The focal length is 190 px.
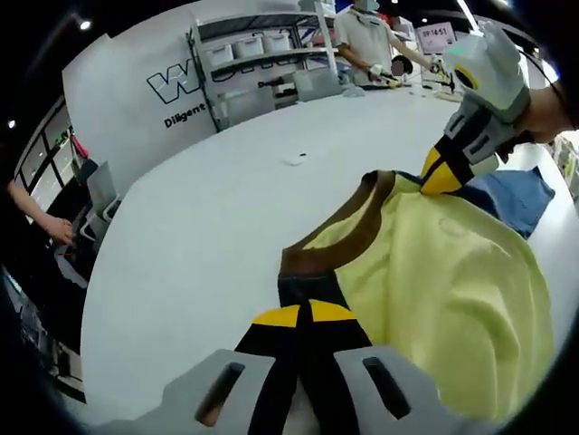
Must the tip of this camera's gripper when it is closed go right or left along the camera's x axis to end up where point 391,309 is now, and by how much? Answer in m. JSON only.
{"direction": "right", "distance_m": 0.062}

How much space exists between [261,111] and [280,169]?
1.625 m

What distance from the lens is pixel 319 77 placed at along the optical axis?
184.1 cm

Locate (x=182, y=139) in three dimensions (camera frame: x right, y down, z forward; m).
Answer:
(-1.357, -0.946, 1.909)

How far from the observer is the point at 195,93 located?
68.86 inches

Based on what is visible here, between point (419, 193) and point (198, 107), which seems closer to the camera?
point (419, 193)

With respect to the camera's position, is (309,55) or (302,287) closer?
(302,287)

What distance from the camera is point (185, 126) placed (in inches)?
73.38

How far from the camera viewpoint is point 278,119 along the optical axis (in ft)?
2.032

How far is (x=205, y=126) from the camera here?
2010 millimetres

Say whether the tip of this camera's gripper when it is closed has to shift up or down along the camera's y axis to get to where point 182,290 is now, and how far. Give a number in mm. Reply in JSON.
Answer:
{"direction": "down", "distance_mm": 20}

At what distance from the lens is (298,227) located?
0.186m

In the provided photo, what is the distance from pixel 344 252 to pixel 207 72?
1.958 meters

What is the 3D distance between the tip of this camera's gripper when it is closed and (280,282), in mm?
10

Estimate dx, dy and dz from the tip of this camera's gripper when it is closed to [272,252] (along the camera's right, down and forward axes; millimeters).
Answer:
(-17, -19, 45)

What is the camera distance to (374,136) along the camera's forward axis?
32.7 cm

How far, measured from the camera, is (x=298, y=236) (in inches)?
6.93

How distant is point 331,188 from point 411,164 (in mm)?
128

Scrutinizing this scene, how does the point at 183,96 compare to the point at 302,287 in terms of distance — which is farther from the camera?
the point at 183,96

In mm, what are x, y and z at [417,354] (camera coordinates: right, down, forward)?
(69, 77, 70)

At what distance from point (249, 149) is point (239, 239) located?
0.289 m

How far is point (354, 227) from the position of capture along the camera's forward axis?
152 mm

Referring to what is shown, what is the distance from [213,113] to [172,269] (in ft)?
7.746

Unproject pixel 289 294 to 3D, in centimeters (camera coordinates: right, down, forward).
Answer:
(-0.4, 5.3, 12.3)

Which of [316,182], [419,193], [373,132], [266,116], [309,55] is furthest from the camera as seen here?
[309,55]

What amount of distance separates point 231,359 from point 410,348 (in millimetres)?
93

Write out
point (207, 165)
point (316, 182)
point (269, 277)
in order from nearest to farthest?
point (269, 277)
point (316, 182)
point (207, 165)
